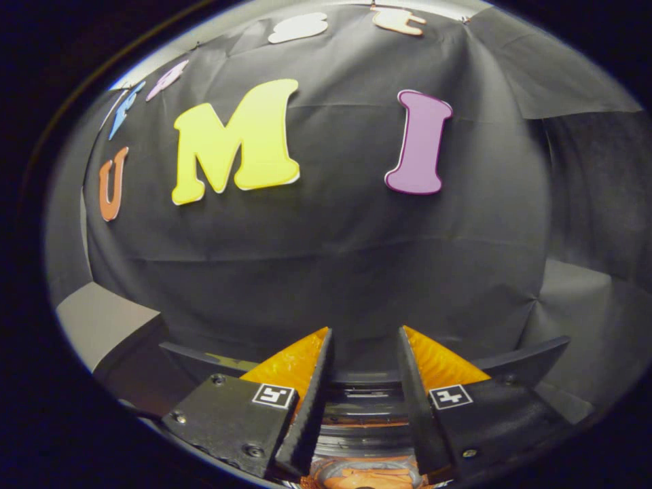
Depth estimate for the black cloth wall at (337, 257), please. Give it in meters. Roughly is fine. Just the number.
0.50

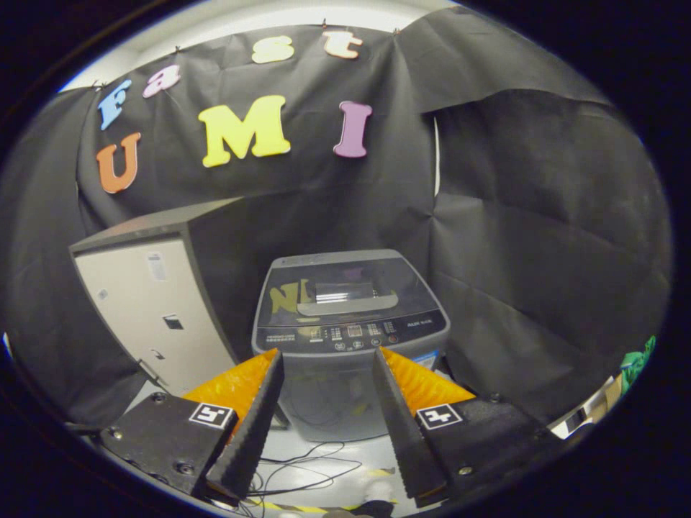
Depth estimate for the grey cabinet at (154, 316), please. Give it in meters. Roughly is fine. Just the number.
0.32

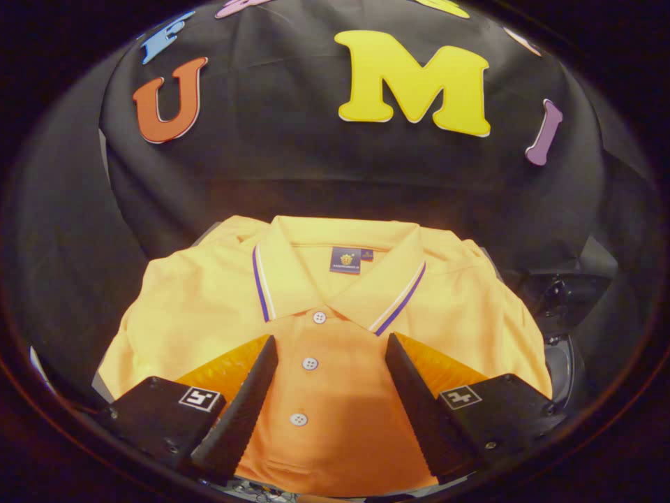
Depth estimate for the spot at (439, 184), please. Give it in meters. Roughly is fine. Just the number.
0.51

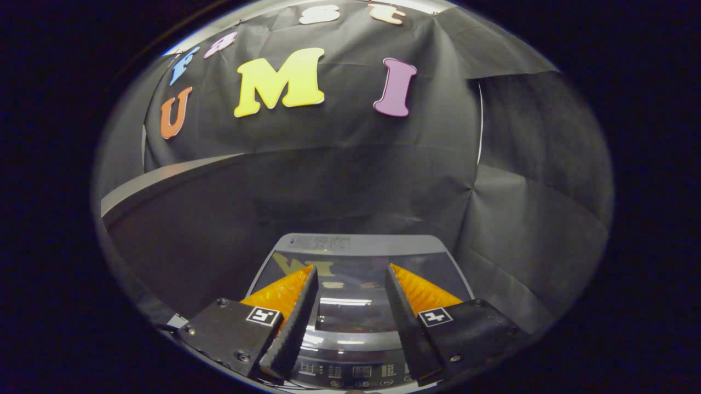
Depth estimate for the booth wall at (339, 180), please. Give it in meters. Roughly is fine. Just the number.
0.59

